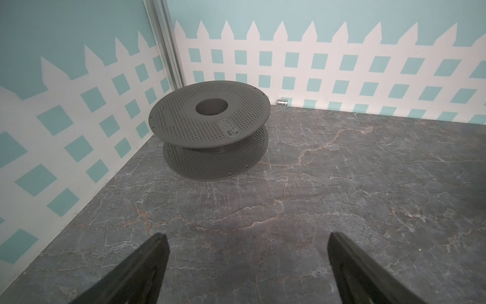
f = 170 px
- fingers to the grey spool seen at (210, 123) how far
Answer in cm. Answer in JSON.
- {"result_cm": 17.9}
